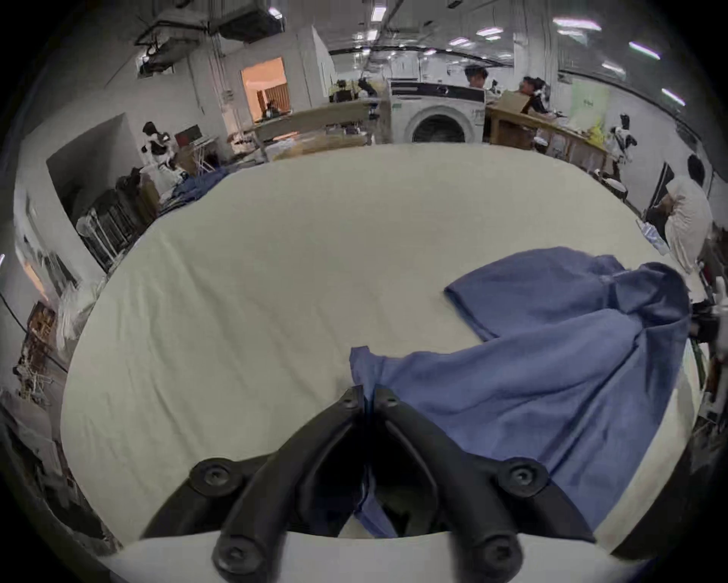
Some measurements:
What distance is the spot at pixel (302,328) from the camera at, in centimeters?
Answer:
around 20.9 centimeters
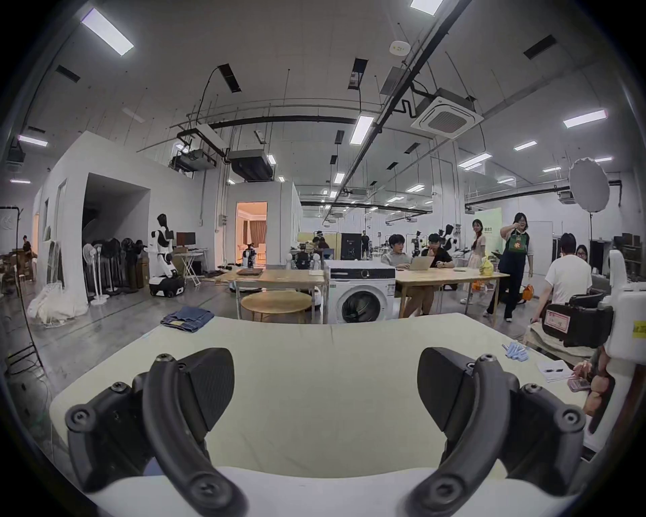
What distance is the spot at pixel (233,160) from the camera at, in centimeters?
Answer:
around 451.7 centimeters
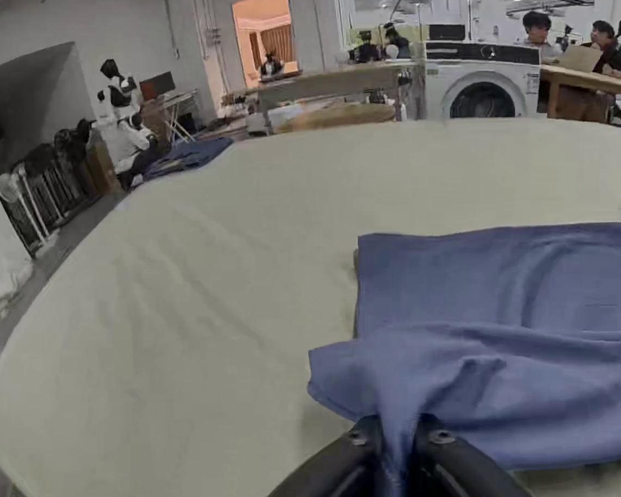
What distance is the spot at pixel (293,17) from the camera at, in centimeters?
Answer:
around 493.3 centimeters
